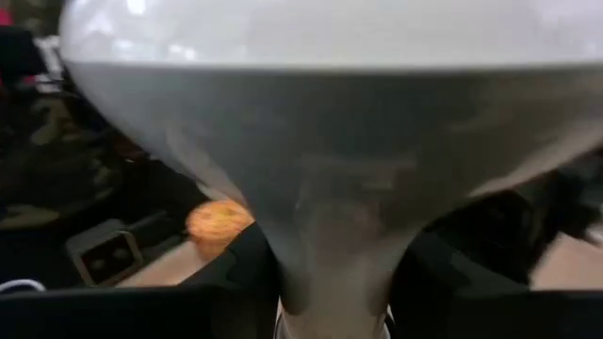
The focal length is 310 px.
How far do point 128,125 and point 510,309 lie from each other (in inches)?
2.60

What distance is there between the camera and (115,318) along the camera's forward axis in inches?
1.36

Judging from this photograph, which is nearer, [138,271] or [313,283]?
[313,283]

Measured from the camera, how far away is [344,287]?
70 mm

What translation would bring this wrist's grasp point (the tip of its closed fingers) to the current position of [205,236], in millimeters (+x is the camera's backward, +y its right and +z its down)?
(-200, -110, 49)

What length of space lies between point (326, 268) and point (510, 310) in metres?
0.033

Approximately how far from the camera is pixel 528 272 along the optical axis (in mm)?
145

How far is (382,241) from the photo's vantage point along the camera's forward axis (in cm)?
6.1

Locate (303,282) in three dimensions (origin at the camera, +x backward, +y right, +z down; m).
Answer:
(-0.071, 0.000, 0.027)

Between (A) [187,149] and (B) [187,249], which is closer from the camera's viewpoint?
(A) [187,149]

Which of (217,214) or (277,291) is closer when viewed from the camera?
(277,291)

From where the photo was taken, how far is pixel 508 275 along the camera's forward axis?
14.9cm

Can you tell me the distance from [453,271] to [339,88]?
0.050 m

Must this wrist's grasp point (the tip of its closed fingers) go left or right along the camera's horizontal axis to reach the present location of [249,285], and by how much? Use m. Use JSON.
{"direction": "left", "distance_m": 0.021}

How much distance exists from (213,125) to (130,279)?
1.080 feet

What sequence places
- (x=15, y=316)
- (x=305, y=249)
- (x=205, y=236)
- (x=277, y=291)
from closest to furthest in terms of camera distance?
1. (x=15, y=316)
2. (x=305, y=249)
3. (x=277, y=291)
4. (x=205, y=236)

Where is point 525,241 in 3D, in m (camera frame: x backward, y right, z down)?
(-0.135, 0.100, 0.032)

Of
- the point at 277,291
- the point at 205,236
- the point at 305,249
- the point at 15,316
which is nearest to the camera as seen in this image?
the point at 15,316

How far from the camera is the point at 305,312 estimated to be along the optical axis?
7.8 cm

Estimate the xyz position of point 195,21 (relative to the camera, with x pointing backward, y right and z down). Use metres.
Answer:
(-0.042, -0.015, -0.021)

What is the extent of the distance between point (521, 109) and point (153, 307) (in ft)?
0.170

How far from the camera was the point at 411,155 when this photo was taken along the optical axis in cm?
4.3

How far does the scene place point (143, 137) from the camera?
0.164ft

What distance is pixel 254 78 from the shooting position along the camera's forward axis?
3.9 cm

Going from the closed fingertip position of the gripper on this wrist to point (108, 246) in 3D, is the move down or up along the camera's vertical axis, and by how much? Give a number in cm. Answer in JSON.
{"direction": "down", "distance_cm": 5.7}

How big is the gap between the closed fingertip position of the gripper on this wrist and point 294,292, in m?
0.037
